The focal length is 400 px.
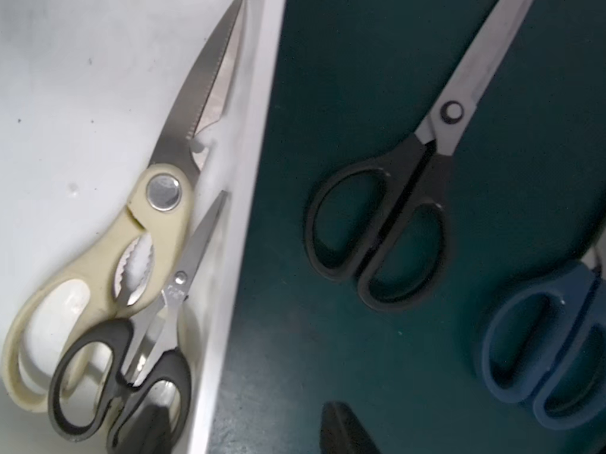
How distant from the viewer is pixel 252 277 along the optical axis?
195 mm

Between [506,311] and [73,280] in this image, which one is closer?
[73,280]

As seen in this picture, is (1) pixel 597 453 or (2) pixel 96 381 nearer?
(2) pixel 96 381

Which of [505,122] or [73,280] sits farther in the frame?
[505,122]

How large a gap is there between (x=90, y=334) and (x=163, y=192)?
64mm

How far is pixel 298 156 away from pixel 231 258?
9.0 cm

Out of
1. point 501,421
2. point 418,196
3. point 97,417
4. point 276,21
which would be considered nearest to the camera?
point 276,21

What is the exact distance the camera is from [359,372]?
8.26 inches

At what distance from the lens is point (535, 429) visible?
0.750 ft

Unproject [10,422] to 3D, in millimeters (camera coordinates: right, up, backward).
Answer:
(-131, -82, -159)

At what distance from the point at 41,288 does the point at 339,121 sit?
0.511ft

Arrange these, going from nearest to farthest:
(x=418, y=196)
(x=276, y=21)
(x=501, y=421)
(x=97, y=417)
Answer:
(x=276, y=21), (x=97, y=417), (x=418, y=196), (x=501, y=421)

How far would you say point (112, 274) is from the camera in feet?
0.52

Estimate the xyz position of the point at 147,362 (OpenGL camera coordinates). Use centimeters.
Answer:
(-6.2, -5.0, -15.2)

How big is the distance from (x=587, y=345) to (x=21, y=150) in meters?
0.28

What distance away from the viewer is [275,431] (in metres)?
0.20

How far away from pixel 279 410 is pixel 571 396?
0.14m

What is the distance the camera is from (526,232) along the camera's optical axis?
0.712 feet

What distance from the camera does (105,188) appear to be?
0.17 m

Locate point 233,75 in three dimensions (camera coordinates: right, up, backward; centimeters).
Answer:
(-2.9, 5.8, -16.0)

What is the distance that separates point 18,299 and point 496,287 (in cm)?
22.9

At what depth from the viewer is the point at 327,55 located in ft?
0.62

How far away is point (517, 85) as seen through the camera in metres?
0.21
